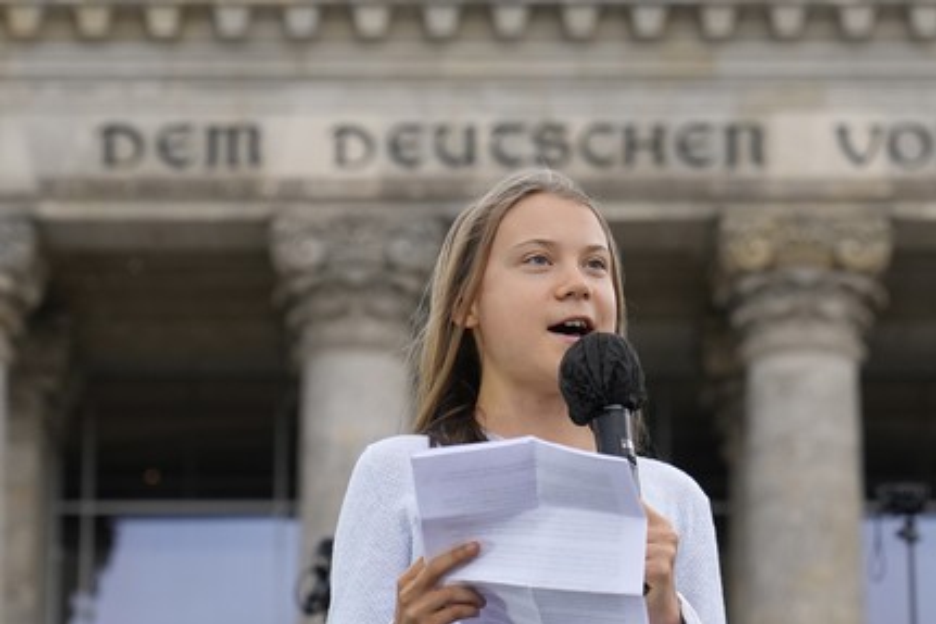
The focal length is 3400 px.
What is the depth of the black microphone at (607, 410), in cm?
519.9
